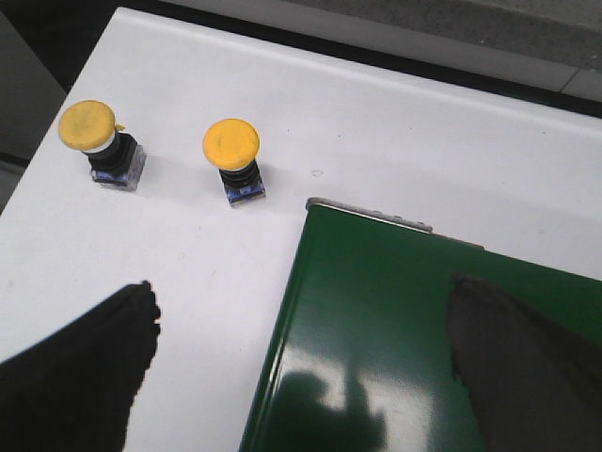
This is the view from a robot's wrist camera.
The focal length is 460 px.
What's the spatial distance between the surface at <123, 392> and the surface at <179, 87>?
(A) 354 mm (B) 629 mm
A
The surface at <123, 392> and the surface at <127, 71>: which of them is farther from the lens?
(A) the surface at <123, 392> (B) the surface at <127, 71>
B
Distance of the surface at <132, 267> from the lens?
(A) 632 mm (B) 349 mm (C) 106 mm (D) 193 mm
B
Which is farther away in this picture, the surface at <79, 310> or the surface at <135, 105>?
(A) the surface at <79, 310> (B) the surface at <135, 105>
B
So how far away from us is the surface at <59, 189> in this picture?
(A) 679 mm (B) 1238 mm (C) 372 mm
C
